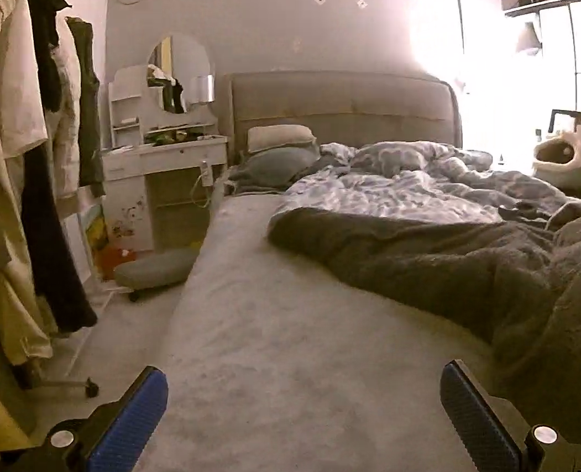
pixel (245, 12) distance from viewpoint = 1.86 m
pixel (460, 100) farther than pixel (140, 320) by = 0.80 m
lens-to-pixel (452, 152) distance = 1.76 m
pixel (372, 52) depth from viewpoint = 2.04 m
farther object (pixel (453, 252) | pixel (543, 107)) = Pixel (543, 107)
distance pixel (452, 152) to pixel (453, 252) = 1.45 m
